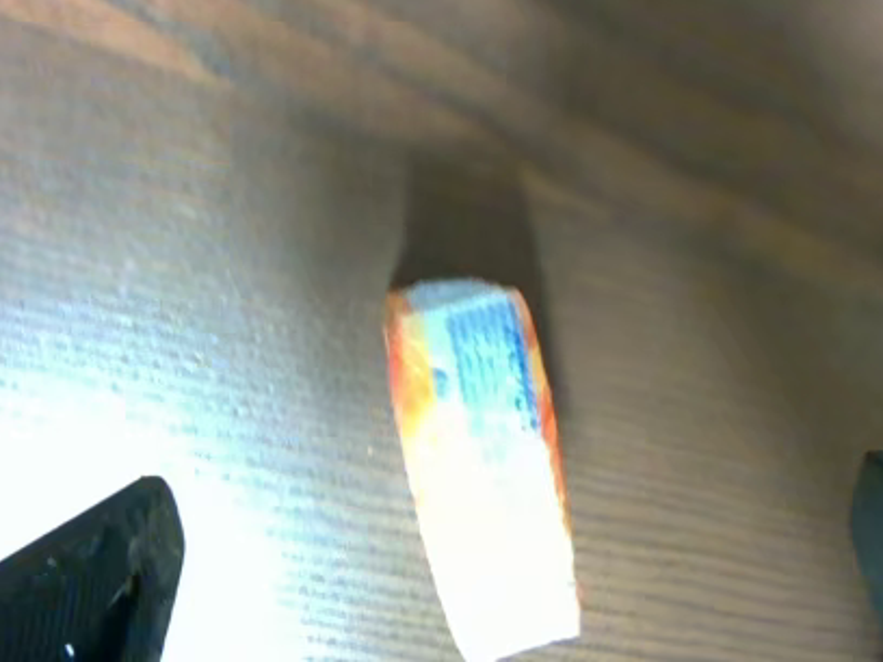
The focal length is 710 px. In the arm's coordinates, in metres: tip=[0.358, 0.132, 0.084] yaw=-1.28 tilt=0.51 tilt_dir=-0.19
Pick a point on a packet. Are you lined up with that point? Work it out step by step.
Packet: pixel (470, 388)
Going straight down, the gripper lands at: (446, 454)
Error right in the image ≈ 0.004 m
Error up in the image ≈ 0.012 m
Image right, in the arm's axes = (cos(yaw), sin(yaw)) = (cos(-1.28), sin(-1.28)) = (0.287, -0.958)
Image up, in the arm's axes = (-sin(yaw), cos(yaw)) = (0.958, 0.287)
Move = error right × image right + error up × image up = 0.004 × (0.287, -0.958) + 0.012 × (0.958, 0.287) = (0.013, 0.000) m
Goal = tip + move = (0.358, 0.132) + (0.013, 0.000) = (0.371, 0.132) m
Length of the move = √(0.013² + 0.000²) = 0.013 m
Lined up (within 0.02 m)? 0.013 < 0.02, so yes
